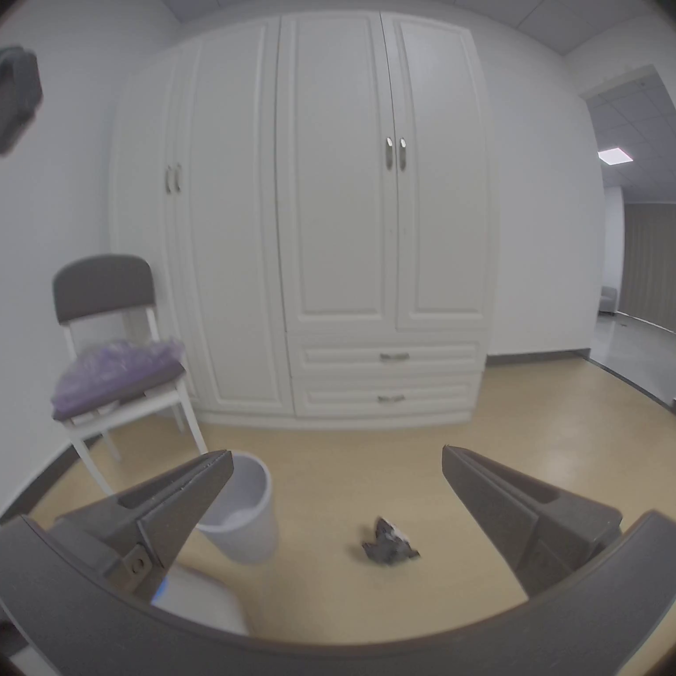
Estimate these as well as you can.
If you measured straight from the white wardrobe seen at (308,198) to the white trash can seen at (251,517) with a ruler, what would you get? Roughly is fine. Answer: 862 mm.
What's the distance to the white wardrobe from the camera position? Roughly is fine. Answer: 664 mm.
